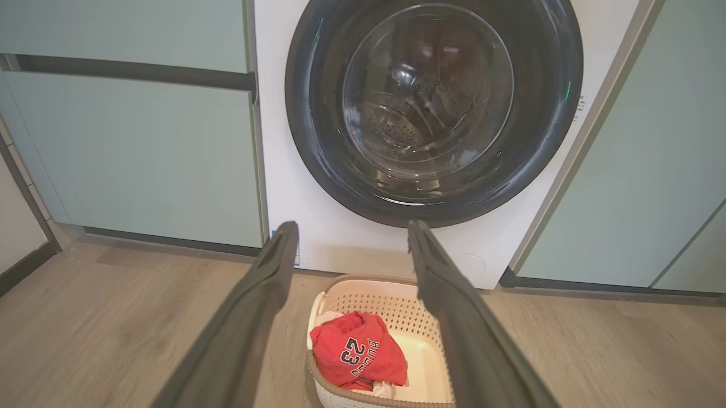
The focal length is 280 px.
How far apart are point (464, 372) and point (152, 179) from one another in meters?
0.751

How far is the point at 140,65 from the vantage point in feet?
1.601

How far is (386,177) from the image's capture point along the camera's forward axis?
22.59 inches

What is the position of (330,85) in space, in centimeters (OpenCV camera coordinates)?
(-5.5, -19.4, 48.7)

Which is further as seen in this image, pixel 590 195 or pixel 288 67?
pixel 590 195

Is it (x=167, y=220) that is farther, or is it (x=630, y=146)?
(x=167, y=220)

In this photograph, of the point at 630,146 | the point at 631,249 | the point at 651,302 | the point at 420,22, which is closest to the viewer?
the point at 420,22

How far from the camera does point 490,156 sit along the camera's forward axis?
1.716 ft

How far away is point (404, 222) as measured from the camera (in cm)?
58.5

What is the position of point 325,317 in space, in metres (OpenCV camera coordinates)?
(-0.062, 0.210, 0.482)

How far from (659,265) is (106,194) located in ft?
4.632

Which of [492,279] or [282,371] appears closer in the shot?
[282,371]

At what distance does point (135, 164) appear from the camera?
601mm

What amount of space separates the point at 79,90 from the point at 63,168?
221mm

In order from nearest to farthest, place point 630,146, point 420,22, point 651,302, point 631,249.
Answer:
point 420,22
point 630,146
point 631,249
point 651,302

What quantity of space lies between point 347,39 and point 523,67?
0.285 metres

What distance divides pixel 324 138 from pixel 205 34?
0.855 feet

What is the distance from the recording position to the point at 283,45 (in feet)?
1.509

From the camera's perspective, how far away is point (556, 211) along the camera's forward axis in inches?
24.01

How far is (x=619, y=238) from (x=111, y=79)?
45.15 inches

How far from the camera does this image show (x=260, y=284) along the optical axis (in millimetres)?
78

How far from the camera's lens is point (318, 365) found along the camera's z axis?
42.6 centimetres

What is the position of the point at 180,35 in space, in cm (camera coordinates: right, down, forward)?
(-30.7, -27.3, 45.9)
